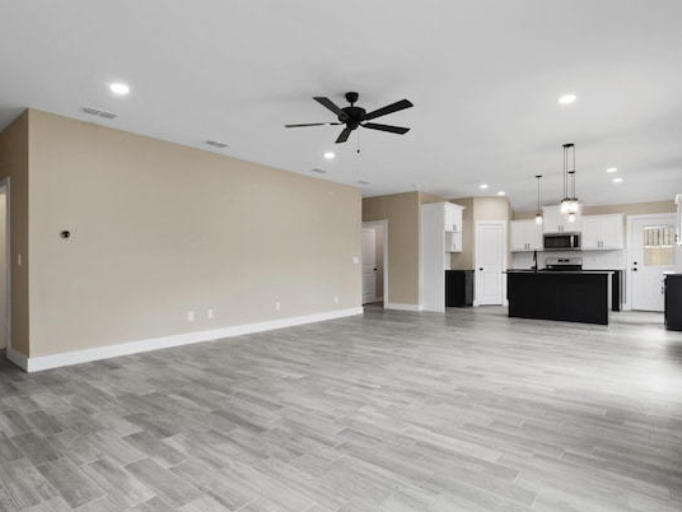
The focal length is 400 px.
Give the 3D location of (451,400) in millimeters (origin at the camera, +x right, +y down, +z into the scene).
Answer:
(917, 1207, 3334)

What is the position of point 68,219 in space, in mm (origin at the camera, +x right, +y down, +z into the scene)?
(-3126, -414, 4498)

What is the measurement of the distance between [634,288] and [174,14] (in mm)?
11158

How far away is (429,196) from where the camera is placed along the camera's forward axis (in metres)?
9.73

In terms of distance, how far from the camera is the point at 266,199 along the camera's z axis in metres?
6.82

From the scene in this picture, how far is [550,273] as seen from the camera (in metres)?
7.64

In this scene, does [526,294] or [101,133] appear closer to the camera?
[101,133]

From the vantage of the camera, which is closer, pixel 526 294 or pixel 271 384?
pixel 271 384

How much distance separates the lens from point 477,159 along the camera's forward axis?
258 inches

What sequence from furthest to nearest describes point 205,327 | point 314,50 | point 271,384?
point 205,327 → point 271,384 → point 314,50

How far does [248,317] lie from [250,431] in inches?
151

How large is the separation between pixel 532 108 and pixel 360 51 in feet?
7.39

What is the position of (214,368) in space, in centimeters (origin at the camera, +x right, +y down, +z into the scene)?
(-138, 123, 430)

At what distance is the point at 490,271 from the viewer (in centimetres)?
1049

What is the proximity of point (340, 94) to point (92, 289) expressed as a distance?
143 inches

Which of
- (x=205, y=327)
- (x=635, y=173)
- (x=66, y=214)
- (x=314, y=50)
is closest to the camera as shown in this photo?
(x=314, y=50)

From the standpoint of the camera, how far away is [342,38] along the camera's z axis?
2991mm

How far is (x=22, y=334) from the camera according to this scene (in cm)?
437

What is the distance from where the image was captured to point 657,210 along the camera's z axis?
9735mm

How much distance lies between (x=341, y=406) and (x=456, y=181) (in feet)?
20.6

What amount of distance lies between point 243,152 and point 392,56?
3.34 metres

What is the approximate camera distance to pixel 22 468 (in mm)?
2242

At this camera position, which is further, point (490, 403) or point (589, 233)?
point (589, 233)
